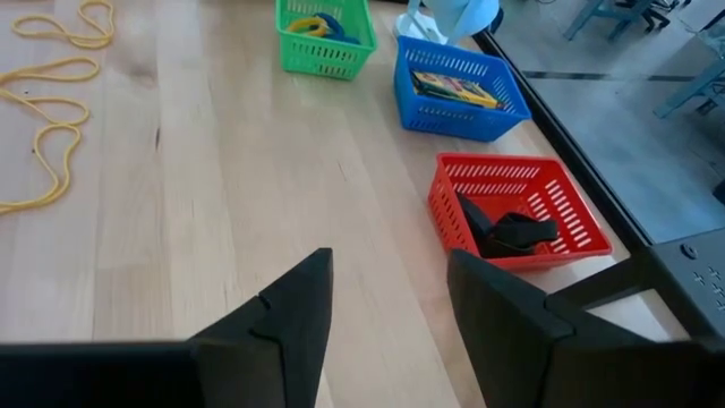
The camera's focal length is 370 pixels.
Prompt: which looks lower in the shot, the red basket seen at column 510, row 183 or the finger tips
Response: The finger tips.

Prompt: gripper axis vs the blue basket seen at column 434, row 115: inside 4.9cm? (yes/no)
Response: No.

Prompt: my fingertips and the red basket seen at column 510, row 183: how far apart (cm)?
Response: 33.0

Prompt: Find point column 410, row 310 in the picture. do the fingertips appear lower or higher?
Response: Higher.

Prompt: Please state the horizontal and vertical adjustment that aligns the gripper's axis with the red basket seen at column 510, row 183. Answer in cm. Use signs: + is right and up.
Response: (15.1, -6.6)

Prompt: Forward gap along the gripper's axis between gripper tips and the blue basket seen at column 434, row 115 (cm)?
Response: 32.6

